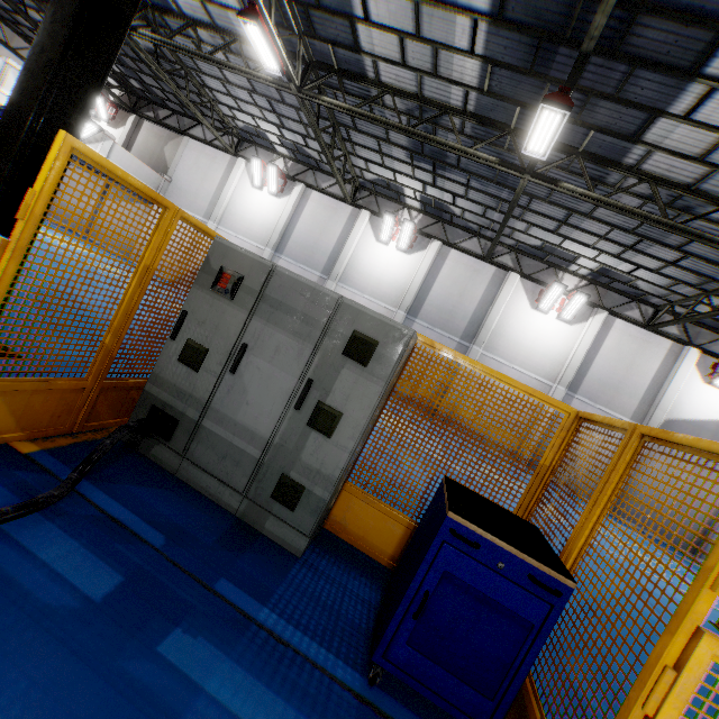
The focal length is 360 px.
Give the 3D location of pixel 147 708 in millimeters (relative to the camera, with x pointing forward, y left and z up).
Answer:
(1629, 960, -1581)

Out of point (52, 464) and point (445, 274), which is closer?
point (52, 464)

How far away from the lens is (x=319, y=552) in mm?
3330

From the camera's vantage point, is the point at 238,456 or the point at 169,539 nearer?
the point at 169,539

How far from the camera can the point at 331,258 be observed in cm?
1892

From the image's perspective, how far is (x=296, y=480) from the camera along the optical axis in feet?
10.2

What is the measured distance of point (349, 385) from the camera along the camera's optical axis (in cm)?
306

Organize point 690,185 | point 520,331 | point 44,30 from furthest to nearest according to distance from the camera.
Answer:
point 520,331
point 690,185
point 44,30

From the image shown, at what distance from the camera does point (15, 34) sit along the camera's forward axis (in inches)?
840

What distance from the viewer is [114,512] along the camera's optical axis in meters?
2.61

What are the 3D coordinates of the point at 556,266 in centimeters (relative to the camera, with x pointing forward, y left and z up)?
(1675, -919, 432)

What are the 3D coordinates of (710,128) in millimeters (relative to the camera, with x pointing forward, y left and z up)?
(7473, -7298, 4799)

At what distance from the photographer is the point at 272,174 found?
1886 centimetres

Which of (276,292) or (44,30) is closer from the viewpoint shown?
(276,292)

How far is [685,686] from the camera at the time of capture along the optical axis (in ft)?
4.63

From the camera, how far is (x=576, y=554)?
7.74ft

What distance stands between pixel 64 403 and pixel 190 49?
48.0 feet

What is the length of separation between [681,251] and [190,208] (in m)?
22.7

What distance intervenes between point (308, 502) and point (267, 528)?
18.2 inches

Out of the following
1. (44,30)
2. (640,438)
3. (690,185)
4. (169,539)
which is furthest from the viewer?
(690,185)

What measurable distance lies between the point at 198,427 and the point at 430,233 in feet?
55.8

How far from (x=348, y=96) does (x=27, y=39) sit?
24.4 metres

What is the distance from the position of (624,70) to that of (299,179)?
1550 cm
